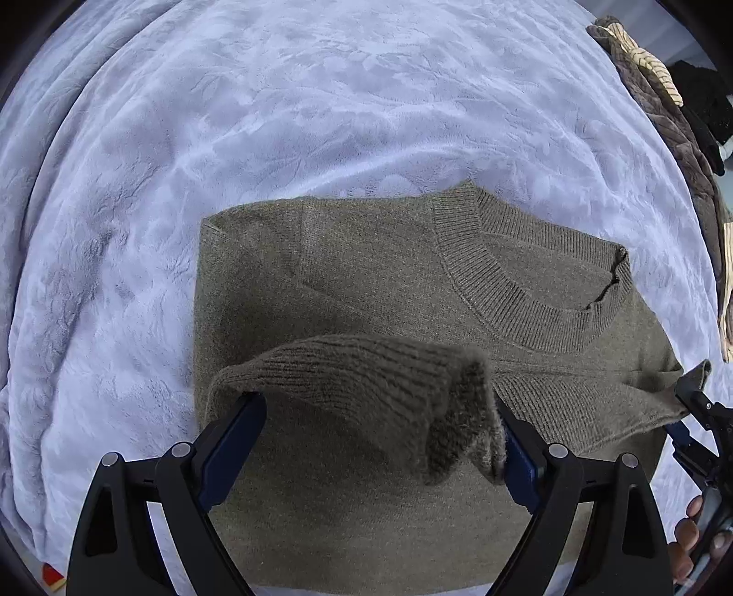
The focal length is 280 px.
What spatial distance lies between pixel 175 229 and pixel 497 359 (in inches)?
8.45

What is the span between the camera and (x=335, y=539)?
13.7cm

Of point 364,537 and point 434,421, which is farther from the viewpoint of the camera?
point 364,537

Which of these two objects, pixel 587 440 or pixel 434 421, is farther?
pixel 587 440

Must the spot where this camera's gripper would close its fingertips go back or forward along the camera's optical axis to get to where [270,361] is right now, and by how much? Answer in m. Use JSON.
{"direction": "back", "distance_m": 0.029}

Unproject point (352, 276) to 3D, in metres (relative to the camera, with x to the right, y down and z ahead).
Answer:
(-0.009, -0.019, 0.148)

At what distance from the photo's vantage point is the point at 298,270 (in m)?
0.144

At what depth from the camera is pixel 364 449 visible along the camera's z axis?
142 millimetres

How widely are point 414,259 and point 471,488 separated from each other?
149mm

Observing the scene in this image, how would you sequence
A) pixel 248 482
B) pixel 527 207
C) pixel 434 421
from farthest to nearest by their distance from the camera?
pixel 527 207 → pixel 248 482 → pixel 434 421

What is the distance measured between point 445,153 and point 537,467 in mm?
172

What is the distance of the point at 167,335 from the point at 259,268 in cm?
7.5

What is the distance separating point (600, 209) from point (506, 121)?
0.110m

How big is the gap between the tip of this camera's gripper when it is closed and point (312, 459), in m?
0.056

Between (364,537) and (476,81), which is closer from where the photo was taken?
(364,537)

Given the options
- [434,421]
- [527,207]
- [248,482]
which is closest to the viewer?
[434,421]

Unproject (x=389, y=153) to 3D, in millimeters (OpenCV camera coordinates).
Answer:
(13, -100, 157)

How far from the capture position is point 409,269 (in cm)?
15.2

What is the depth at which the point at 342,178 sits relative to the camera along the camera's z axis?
155mm

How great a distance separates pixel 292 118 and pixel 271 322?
0.134 metres

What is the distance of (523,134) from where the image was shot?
158 millimetres

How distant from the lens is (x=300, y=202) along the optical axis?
143 millimetres

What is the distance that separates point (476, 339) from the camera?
153 mm

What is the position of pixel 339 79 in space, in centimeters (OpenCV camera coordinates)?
(-2.2, -17.4, 15.8)

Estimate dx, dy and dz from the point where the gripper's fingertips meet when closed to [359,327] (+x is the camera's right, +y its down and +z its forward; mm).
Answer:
(-5, -27, 17)

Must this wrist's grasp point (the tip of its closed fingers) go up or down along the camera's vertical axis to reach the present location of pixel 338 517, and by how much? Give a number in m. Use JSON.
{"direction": "down", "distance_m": 0.089}

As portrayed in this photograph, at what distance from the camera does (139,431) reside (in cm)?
12.9
